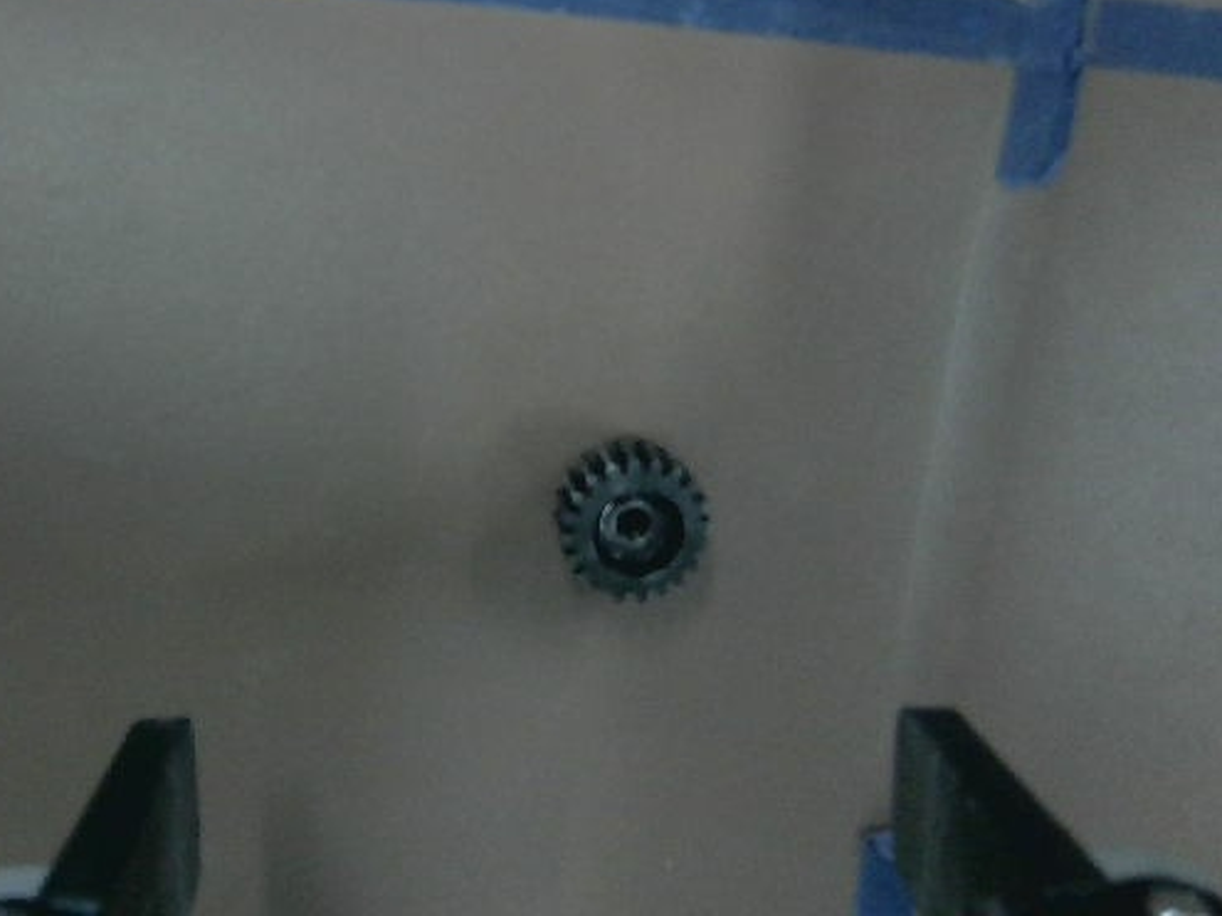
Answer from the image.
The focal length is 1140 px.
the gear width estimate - 0.9 inches.
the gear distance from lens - 6.6 inches.
